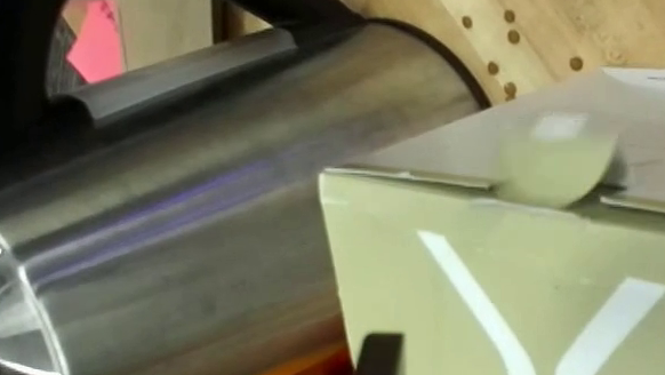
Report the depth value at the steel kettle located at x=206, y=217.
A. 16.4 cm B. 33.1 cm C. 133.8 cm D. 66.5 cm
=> B
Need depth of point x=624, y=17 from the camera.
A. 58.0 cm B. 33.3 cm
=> B
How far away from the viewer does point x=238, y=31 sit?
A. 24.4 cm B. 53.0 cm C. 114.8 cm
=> B
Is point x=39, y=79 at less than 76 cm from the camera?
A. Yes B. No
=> A
